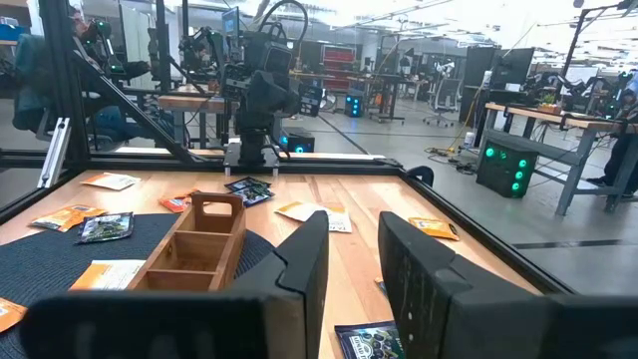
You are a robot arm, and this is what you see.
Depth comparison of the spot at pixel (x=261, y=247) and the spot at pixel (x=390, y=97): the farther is the spot at pixel (x=390, y=97).
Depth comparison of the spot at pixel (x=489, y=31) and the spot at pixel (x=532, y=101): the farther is the spot at pixel (x=489, y=31).
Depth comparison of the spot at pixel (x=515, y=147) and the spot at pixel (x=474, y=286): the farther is the spot at pixel (x=515, y=147).
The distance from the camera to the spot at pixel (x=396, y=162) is 0.86 m.
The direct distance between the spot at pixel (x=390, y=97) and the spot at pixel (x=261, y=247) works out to 3.56 m.
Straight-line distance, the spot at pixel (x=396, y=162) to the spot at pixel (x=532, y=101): 1.81 m.
